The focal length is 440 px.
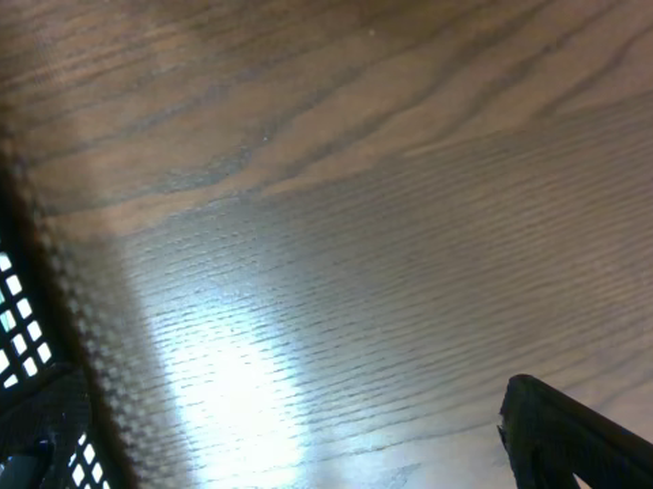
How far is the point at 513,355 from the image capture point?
0.845ft

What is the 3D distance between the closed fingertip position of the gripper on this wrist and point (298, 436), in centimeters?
18.3

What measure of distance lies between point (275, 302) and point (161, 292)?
6.1cm

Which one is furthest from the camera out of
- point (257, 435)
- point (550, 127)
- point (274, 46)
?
point (257, 435)

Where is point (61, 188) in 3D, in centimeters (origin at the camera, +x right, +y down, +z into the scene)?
(-13.4, -2.9, 21.1)

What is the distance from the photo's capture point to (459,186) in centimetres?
23.0

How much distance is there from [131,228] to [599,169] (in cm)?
24.1

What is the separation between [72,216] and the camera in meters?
0.215

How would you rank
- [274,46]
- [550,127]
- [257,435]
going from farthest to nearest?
1. [257,435]
2. [550,127]
3. [274,46]

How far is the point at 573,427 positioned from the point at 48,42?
243mm

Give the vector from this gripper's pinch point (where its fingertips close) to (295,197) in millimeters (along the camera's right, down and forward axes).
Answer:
(-8, -58, 129)

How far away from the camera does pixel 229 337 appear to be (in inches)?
9.43

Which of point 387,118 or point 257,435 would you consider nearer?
point 387,118

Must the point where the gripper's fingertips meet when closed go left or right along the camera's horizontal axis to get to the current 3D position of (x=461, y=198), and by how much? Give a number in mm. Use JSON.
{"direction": "right", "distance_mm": 77}

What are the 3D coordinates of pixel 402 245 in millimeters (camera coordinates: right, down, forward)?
(39, 0, 235)

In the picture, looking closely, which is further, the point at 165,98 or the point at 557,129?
the point at 557,129

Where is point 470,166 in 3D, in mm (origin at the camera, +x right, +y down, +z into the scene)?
(72, -39, 228)

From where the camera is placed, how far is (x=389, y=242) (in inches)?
9.22

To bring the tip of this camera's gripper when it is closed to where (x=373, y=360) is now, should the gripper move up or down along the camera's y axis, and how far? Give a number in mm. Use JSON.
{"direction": "down", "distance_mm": 31}

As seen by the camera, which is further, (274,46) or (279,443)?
(279,443)

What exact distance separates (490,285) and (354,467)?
0.444ft

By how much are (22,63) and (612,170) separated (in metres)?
0.296

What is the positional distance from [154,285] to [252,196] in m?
0.072

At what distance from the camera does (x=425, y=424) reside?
264mm

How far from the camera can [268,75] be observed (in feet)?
0.682

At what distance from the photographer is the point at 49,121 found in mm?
203

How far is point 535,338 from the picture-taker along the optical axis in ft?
0.840
